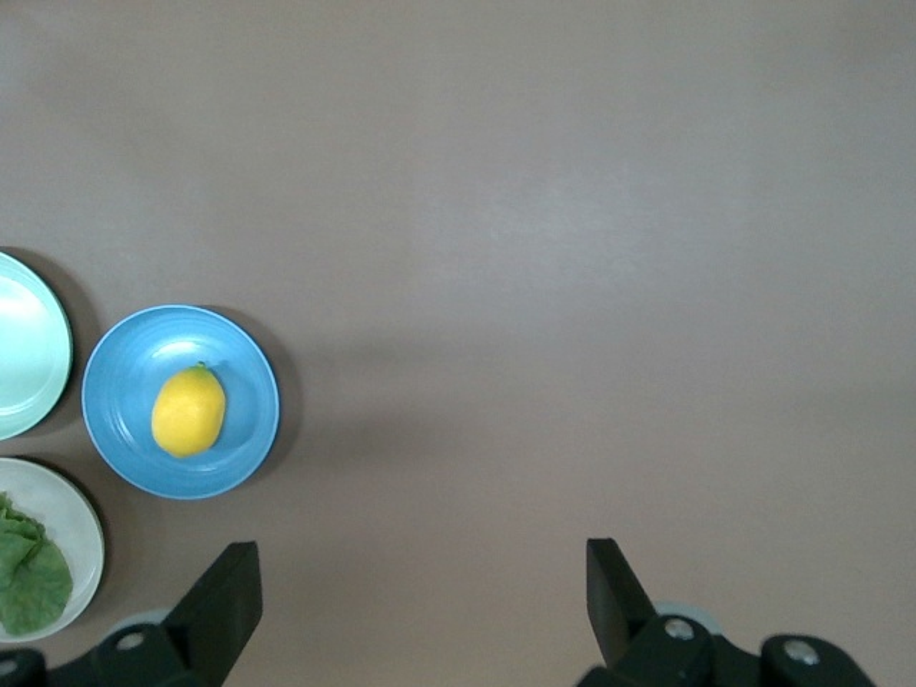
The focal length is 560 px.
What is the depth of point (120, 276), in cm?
55.9
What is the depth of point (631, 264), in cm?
55.1
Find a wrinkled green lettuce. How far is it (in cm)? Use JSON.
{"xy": [36, 583], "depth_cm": 57.6}
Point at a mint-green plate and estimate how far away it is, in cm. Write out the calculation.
Position in the image: (36, 344)
Opposite edges: (36, 275), (36, 422)
Apparent span = 422 - 275 = 147 px
True span ≈ 14.7 cm
Distance from the camera = focal length * true span / apparent span = 560 * 14.7 / 147 = 56.0 cm
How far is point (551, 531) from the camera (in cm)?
58.1
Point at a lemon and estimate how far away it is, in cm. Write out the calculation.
Position in the image: (189, 408)
Opposite edges: (188, 368), (188, 455)
Apparent span = 455 - 368 = 87 px
True span ≈ 8.3 cm
Distance from the camera = focal length * true span / apparent span = 560 * 8.3 / 87 = 53.4 cm
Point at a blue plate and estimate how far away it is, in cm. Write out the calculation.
Position in the image: (163, 339)
Opposite edges: (83, 402), (278, 402)
Apparent span = 278 - 83 = 195 px
True span ≈ 19.2 cm
Distance from the camera = focal length * true span / apparent span = 560 * 19.2 / 195 = 55.1 cm
